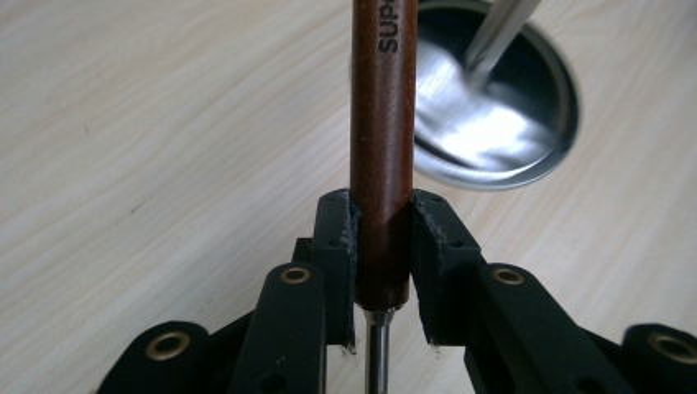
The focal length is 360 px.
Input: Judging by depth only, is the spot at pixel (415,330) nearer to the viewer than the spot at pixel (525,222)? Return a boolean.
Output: True
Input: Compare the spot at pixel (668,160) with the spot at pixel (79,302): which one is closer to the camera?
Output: The spot at pixel (79,302).
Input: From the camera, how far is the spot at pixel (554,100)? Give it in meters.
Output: 0.224m.
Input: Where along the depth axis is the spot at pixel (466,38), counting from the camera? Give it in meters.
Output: 0.226m.
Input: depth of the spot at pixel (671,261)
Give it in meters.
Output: 0.202m.
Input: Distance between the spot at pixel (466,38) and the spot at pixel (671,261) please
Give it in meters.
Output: 0.178m.
